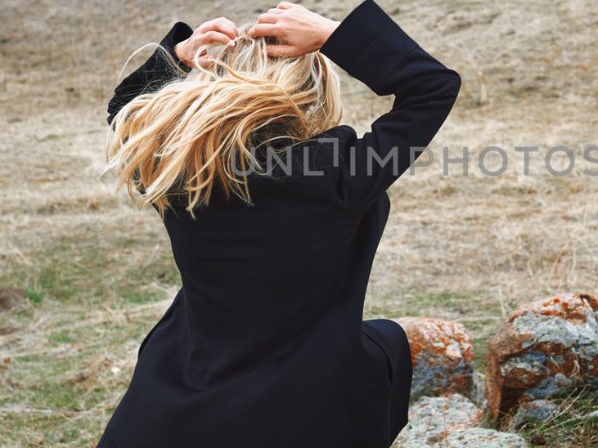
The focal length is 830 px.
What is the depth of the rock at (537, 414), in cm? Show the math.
Opposite edges: (512, 419), (559, 407)
Actual size ≈ 21.8 cm
Size in pixels = sqrt((559 - 512)^2 + (419 - 407)^2) = 49 px
Distance = focal length * actual size / size in pixels = 830 * 21.8 / 49 = 369.3 cm
